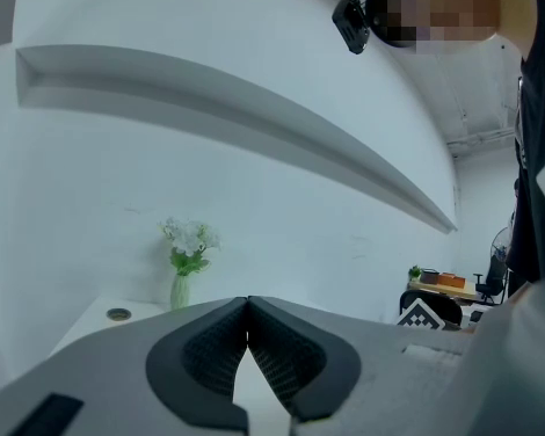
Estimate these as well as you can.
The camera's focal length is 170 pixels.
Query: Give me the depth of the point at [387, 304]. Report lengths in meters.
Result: About 1.202m
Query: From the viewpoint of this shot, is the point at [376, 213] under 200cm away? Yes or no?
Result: Yes
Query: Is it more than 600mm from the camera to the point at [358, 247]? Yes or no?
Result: Yes
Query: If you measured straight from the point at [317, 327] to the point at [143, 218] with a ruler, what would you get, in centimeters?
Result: About 55.6cm
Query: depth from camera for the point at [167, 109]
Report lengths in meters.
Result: About 0.471m
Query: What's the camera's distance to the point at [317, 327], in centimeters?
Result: About 7.2cm
